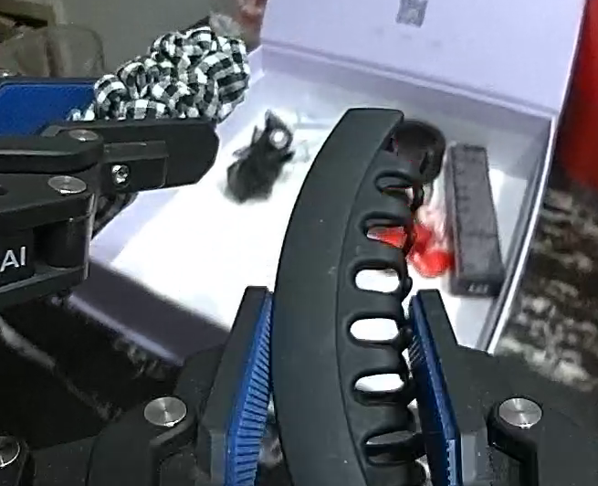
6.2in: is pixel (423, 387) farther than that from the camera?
No.
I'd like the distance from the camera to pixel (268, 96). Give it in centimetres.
42.8cm.
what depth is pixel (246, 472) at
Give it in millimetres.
84mm.
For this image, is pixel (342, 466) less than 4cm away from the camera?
No.
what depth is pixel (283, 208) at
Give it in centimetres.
35.9cm.
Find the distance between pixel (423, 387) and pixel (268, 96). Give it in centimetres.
36.3cm.
